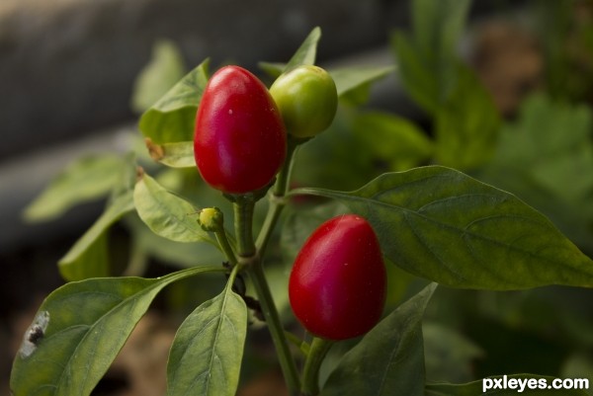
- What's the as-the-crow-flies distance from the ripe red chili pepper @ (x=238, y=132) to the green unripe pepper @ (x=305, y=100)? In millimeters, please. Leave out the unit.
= 18
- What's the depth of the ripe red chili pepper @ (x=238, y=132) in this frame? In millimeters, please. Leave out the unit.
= 257
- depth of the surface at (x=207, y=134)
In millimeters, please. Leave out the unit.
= 260
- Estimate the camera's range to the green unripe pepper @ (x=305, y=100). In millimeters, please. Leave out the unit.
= 266
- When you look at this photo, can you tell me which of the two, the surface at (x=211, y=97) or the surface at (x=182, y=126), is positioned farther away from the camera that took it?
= surface at (x=182, y=126)
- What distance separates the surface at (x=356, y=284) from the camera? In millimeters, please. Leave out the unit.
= 262
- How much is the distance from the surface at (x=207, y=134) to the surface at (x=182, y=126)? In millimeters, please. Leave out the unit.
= 59
